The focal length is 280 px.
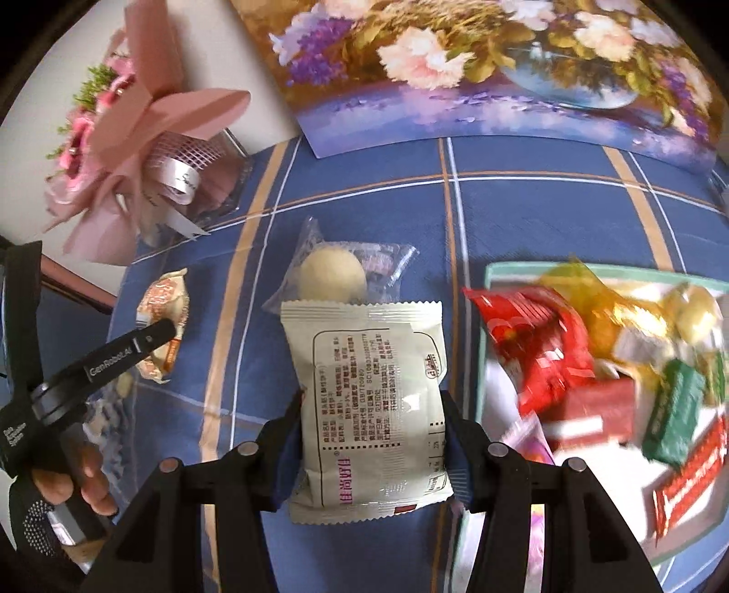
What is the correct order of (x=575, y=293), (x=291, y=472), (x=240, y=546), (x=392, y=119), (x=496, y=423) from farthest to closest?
(x=392, y=119) → (x=496, y=423) → (x=575, y=293) → (x=291, y=472) → (x=240, y=546)

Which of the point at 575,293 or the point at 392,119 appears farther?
the point at 392,119

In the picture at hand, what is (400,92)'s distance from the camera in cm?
21.2

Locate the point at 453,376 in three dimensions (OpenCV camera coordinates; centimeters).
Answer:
(5.8, 3.8, 18.4)

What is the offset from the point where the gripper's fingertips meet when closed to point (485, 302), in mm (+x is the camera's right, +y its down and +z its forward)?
(63, -47, 17)

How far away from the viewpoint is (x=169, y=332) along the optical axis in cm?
17.3

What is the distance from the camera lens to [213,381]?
0.251 metres

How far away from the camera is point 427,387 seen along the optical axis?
3.71 inches

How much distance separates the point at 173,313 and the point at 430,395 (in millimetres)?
199

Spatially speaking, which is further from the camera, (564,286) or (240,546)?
(564,286)

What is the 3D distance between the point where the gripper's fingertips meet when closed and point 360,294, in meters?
0.085

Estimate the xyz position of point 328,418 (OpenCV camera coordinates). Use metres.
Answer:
(-0.013, 0.032, 0.086)

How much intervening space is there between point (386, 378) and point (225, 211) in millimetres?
354

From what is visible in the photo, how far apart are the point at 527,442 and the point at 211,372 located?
0.283m

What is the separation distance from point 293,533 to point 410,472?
17.6 cm

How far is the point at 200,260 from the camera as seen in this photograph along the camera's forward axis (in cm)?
32.0

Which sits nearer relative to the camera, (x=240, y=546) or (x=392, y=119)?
(x=240, y=546)

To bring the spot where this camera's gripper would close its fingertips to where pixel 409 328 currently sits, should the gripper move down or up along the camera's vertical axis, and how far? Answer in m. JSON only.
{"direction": "up", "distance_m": 0.034}

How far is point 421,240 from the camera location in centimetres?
22.3

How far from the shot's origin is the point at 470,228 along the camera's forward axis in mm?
213

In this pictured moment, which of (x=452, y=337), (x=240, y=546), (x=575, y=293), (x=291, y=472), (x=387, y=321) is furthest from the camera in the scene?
(x=452, y=337)

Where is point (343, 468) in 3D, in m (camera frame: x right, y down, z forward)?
(-0.009, 0.049, 0.084)

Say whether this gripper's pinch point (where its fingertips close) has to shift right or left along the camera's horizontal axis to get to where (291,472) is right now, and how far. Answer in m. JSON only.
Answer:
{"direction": "left", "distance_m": 0.026}

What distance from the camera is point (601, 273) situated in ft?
0.464

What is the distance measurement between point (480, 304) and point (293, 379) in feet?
0.514

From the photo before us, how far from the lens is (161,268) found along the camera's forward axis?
0.361 m

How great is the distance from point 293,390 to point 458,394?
0.129 m
